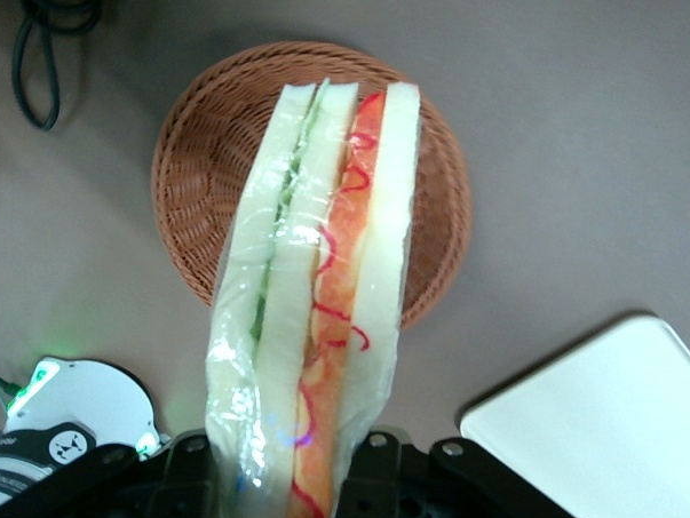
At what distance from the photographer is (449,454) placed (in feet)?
0.351

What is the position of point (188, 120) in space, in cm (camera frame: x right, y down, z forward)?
(-13.6, -12.0, 38.7)

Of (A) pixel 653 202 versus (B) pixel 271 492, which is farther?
(A) pixel 653 202

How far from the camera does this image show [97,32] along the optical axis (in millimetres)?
415

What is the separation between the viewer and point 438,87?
396 millimetres

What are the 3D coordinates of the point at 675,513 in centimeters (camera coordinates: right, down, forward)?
(43.3, 33.4, 56.9)

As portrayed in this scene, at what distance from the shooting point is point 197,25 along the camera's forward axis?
401mm

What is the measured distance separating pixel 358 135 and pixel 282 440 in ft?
0.311

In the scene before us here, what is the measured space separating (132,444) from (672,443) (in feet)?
2.228

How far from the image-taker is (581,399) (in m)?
0.512

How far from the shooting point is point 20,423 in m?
0.499

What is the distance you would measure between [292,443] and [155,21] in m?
0.423

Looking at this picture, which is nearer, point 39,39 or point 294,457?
point 294,457

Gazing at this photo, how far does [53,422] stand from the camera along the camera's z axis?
507mm

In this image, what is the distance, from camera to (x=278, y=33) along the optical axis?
0.395 meters

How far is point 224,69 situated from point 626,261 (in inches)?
16.54

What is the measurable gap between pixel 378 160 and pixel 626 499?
0.657 m

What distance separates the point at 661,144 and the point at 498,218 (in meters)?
0.154

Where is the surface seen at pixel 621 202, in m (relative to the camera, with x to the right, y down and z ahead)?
(0.265, -0.054, 0.417)

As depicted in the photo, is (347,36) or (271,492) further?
(347,36)

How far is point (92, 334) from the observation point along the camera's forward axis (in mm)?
569

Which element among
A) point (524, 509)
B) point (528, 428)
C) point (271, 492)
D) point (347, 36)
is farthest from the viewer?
point (528, 428)

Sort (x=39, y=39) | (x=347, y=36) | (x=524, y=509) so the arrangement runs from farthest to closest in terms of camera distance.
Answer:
1. (x=39, y=39)
2. (x=347, y=36)
3. (x=524, y=509)
